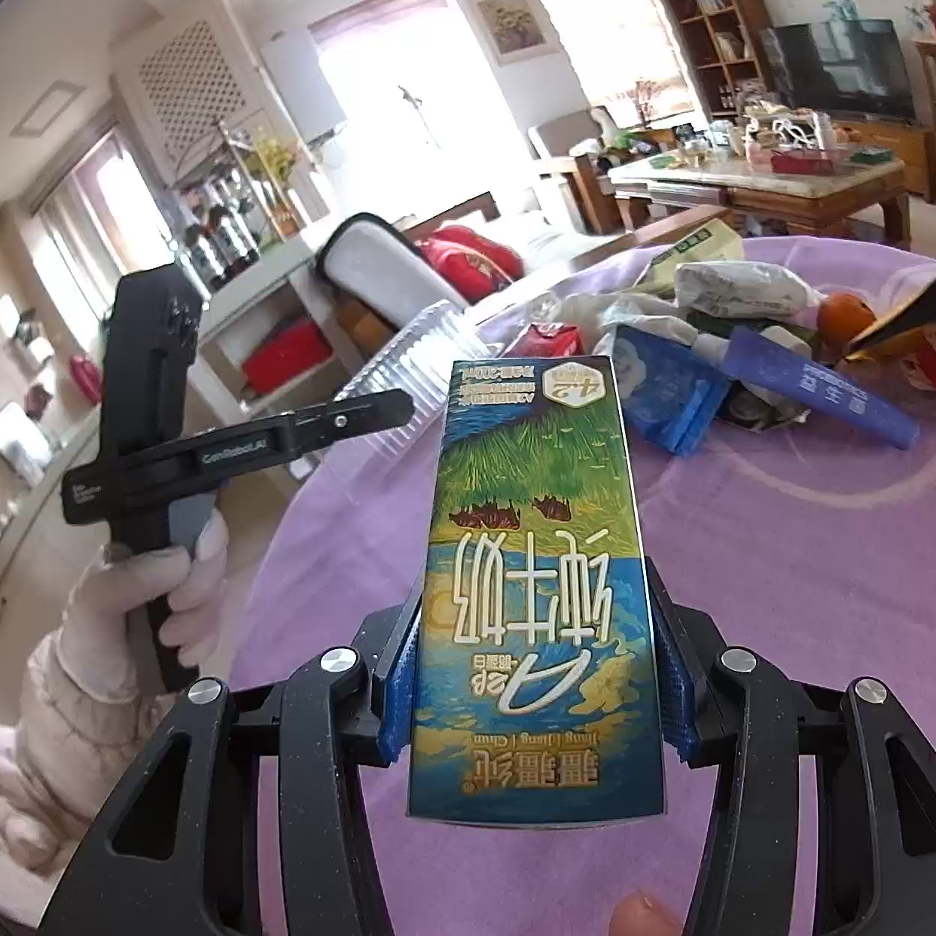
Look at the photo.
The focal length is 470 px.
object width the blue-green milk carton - 48 mm
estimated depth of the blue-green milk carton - 100 mm
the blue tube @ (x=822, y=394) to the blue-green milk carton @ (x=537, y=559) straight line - 199 mm
